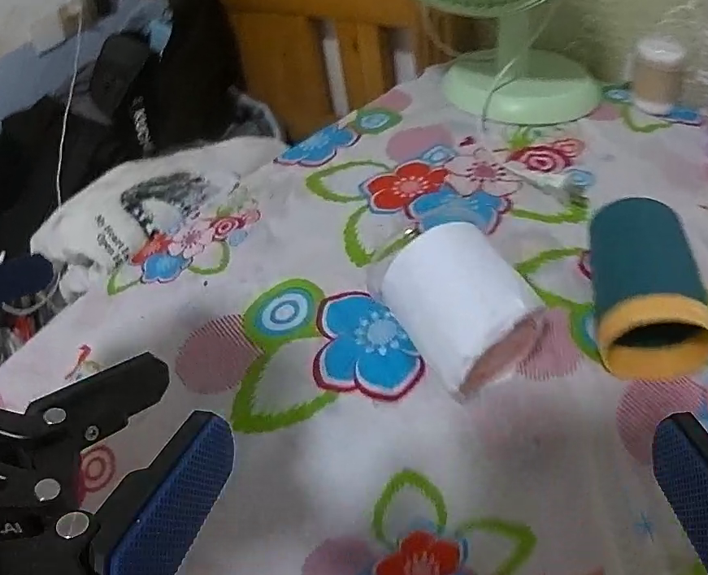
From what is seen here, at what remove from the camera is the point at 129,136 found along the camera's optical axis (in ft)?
2.851

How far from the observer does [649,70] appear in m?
0.415

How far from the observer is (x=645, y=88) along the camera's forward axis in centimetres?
43.6

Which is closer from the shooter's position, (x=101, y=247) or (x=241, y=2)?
(x=101, y=247)

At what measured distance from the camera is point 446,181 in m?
0.394

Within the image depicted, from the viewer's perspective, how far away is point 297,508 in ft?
0.768

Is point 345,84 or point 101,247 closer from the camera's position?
point 101,247

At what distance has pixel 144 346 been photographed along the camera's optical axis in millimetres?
326

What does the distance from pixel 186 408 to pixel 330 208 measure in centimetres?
19.3

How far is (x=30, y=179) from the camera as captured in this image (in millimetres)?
905

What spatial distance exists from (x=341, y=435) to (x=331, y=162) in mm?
267

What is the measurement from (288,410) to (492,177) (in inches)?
9.86

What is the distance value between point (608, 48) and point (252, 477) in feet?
1.829

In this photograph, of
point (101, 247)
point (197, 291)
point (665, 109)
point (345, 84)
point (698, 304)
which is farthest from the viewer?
point (345, 84)

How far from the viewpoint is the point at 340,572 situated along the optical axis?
20.8 cm

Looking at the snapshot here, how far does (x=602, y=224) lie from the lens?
0.282 metres

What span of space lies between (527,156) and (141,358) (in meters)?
0.362

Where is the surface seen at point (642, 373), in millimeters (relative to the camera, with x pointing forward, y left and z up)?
(245, -160, -50)

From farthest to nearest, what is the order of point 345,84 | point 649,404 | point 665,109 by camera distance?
1. point 345,84
2. point 665,109
3. point 649,404

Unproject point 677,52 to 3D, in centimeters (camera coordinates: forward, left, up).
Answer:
(39.2, -32.1, 24.5)

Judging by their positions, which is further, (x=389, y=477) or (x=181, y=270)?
(x=181, y=270)

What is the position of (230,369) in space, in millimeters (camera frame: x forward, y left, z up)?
(302, 78, -51)

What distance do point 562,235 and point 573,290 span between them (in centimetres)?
5.4
